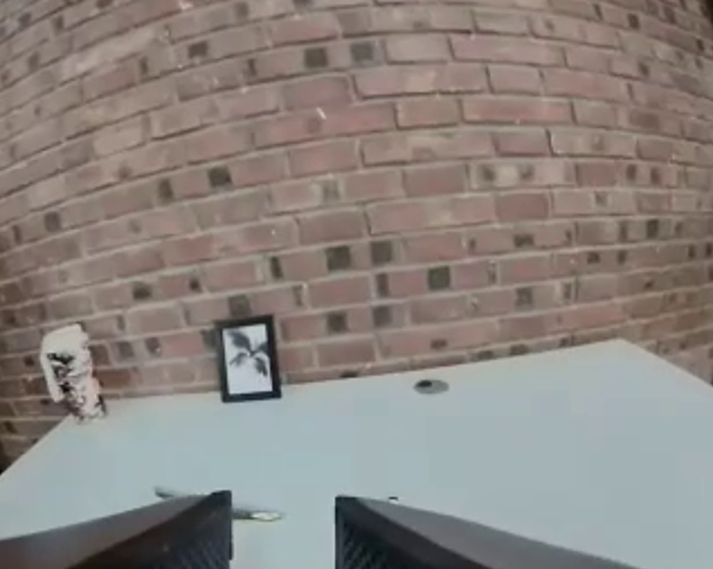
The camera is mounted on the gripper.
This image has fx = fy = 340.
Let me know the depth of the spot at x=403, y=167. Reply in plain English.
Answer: Estimated at 574 mm.
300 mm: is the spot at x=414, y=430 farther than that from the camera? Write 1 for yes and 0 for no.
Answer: 1
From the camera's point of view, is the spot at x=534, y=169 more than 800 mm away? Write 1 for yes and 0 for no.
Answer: 0
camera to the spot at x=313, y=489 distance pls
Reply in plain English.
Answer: The spot at x=313, y=489 sits about 339 mm away.
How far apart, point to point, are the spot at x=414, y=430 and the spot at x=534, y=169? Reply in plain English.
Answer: About 499 mm.
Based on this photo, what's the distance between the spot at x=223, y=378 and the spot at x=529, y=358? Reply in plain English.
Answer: Roughly 575 mm.
